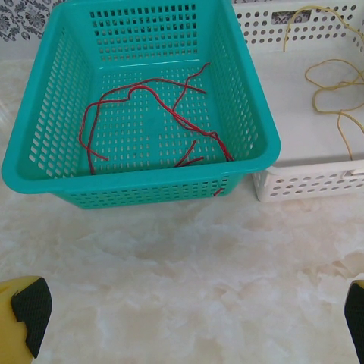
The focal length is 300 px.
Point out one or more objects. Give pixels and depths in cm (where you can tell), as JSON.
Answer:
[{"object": "red cable", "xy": [139, 87]}, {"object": "teal basket", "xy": [139, 163], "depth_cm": 40.4}]

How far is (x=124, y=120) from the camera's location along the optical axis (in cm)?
45.2

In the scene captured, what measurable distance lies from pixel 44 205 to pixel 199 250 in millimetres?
203

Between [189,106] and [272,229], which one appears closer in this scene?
[272,229]

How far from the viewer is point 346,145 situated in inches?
15.78

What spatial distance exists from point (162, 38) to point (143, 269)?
1.231 ft

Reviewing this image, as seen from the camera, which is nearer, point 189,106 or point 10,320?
point 10,320

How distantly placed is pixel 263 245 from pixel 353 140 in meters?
0.209

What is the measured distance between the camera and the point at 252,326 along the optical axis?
287 mm

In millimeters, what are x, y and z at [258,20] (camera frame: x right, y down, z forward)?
(125, -265, 484)

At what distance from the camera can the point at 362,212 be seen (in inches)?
13.66

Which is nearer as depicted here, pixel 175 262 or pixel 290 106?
pixel 175 262

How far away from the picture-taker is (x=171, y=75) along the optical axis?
0.505 meters

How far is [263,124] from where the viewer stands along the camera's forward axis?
29.2cm

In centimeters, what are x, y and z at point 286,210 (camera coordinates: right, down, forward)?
(12.6, 3.4, 35.5)

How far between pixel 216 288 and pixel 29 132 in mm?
252

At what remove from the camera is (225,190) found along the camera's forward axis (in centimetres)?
34.5

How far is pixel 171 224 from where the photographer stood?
35.5cm
